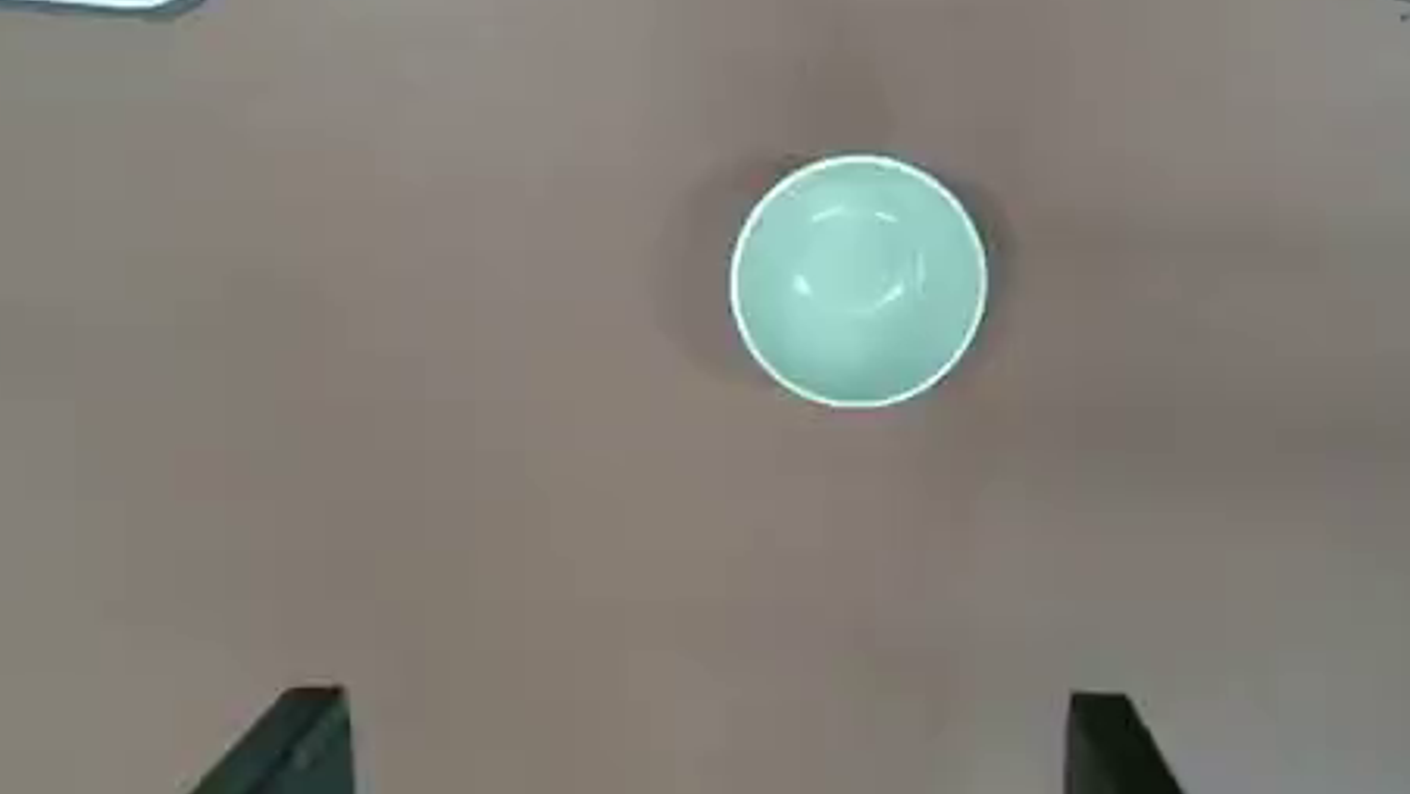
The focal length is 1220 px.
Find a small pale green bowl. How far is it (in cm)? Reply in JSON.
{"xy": [861, 276], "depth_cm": 61.1}
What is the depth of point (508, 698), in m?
0.670
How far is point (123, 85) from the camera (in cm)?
60.7
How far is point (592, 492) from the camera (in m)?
0.648
